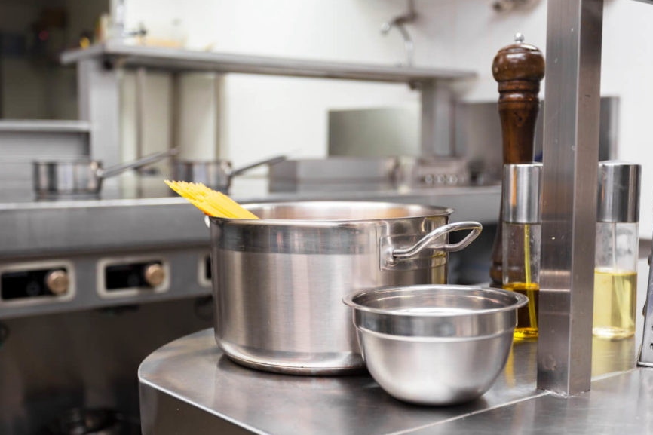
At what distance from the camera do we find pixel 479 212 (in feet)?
8.79

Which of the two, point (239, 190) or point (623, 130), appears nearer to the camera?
point (239, 190)

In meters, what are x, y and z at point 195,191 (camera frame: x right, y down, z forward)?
(-0.13, -0.03, 0.78)

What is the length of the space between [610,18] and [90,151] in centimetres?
220

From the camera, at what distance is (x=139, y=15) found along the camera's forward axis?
6.24m

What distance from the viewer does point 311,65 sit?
3.46m

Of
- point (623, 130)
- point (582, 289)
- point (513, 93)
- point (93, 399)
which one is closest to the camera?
point (582, 289)

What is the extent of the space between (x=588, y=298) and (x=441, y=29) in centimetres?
374

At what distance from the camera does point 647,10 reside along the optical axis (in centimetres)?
304

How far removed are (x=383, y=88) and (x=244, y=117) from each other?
161 cm

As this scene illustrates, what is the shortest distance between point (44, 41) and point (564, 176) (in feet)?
29.7

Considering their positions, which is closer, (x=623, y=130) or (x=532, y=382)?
(x=532, y=382)

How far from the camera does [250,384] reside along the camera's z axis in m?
0.69

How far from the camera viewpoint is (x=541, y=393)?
0.67m

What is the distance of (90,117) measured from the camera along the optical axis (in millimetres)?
2867

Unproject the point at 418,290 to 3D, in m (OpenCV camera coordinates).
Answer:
(0.08, 0.07, 0.68)

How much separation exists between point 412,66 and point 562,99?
10.9 feet

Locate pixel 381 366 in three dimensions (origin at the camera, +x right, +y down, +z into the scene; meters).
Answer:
(0.04, 0.12, 0.61)

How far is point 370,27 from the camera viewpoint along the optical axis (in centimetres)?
472

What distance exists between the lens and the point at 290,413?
2.02 feet

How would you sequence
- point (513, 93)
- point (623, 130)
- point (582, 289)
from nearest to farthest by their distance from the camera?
point (582, 289) → point (513, 93) → point (623, 130)

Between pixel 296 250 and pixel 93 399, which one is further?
pixel 93 399

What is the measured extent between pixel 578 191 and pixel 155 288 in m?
1.50
